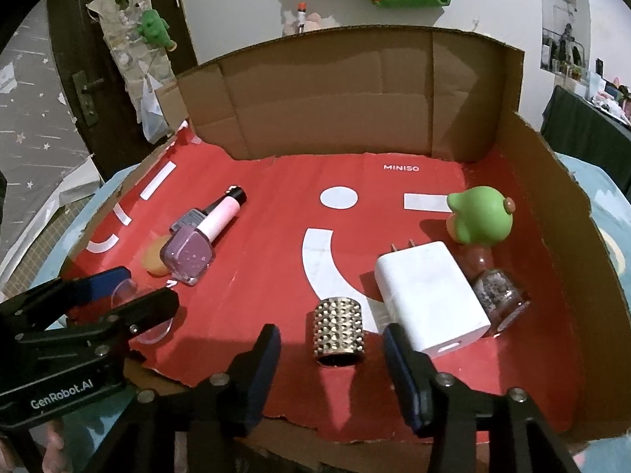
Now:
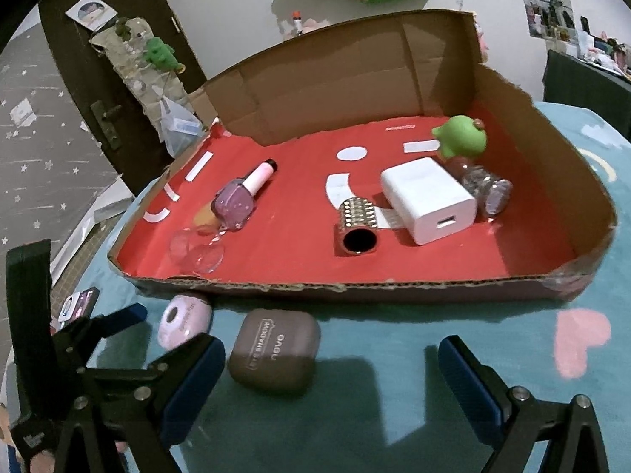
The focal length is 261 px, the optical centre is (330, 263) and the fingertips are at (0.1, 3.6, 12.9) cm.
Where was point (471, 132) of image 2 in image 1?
[497, 214]
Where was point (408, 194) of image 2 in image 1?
[409, 305]
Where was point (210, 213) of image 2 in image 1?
[159, 260]
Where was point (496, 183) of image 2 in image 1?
[519, 306]
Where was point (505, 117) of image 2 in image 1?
[532, 186]
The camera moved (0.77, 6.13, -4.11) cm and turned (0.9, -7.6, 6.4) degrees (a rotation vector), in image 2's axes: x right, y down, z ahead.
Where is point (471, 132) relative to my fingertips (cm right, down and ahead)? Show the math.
Match in image 1: (497, 214)
Lens distortion: noticeable, but triangulation still works here
Without the rotation = (497, 214) rotated by (-0.9, 7.6, -6.4) degrees = (543, 191)
Shift in x = 543 - 471 = 72 px
Pixels from centre = 543 - 330 = 213 px
Depth = (focal length * move right - pixels from centre * move ahead) / shift = (261 * 0.77 - 213 * (-4.11)) / 72 = (200.97 - (-875.43)) / 72 = 1076.4 / 72 = 15.0 cm
Right of the camera: about 10.1 cm
Down from the camera: about -9.4 cm
Offset = (right, down, depth) - fingertips = (10.1, -9.4, 15.0) - (0.1, 3.6, 12.9) = (10.0, -13.0, 2.1) cm
Between the fingers? no
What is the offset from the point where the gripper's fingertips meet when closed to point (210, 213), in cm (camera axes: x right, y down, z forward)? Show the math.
Match in image 1: (159, 260)
Lens distortion: too large to triangulate
Depth: about 24.0 cm
Right of the camera: about -12.1 cm
Down from the camera: about -5.1 cm
Offset = (right, down, depth) - fingertips = (-12.1, -5.1, 24.0) - (0.1, 3.6, 12.9) = (-12.2, -8.7, 11.1) cm
Between the fingers? no
